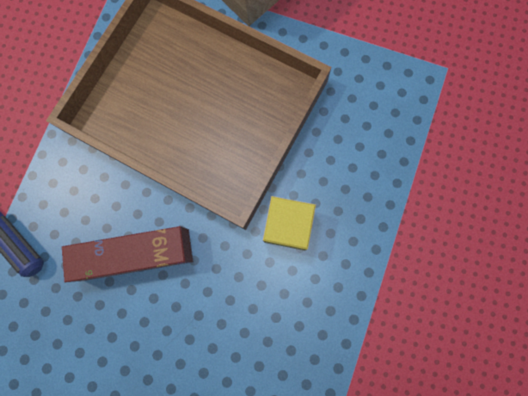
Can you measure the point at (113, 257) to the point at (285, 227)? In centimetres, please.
11
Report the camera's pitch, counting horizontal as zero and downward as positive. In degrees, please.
80
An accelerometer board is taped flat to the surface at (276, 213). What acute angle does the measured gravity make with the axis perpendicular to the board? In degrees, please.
0
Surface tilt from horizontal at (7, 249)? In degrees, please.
7
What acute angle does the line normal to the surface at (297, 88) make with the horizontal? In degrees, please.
90
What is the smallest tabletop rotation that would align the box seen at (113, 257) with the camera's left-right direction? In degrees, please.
9
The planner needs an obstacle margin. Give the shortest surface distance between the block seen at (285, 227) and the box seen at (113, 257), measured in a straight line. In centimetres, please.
5
